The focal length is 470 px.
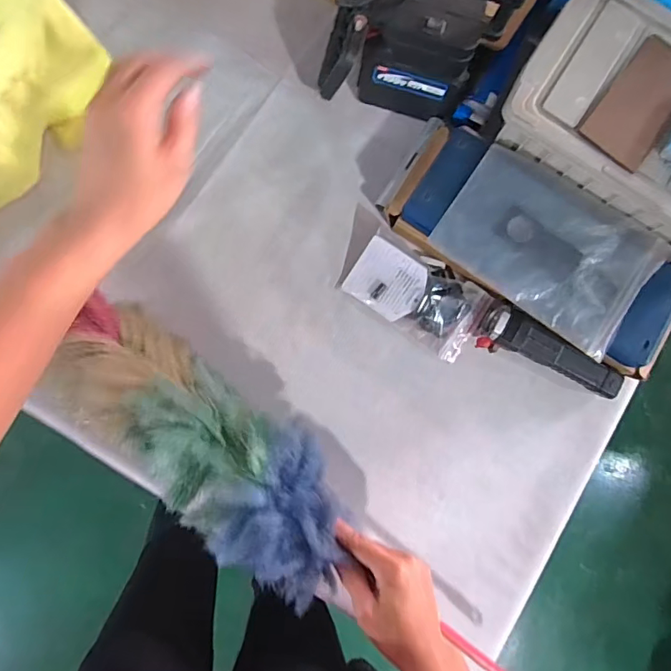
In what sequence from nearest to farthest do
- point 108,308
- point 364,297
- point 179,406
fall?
point 179,406, point 108,308, point 364,297

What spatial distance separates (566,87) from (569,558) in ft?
4.243

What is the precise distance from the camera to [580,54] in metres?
0.465

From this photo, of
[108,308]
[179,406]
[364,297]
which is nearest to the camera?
[179,406]

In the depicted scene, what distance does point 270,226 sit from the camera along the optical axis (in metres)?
0.550

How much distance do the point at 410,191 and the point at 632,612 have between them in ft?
4.867

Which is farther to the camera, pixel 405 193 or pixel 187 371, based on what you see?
pixel 405 193

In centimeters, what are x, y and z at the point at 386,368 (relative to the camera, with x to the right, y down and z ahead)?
(6.0, 3.6, 54.9)

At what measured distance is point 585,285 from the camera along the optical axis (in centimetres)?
48.0

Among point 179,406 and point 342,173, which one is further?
point 342,173

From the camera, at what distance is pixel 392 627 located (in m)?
0.393

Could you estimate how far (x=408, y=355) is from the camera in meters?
0.548

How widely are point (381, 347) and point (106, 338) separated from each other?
283 millimetres

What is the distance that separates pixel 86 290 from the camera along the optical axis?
0.948 feet

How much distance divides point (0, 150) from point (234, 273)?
25.3 centimetres

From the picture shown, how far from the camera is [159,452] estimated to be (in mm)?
451

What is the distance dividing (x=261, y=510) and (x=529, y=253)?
0.364 metres

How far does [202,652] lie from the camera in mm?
635

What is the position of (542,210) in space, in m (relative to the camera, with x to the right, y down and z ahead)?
(0.222, -0.136, 0.496)

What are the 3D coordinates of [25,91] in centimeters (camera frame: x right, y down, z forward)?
(-30.5, -24.1, 46.0)

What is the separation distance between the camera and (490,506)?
0.550 m

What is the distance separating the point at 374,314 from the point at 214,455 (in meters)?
0.227

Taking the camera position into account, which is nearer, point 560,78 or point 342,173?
point 560,78
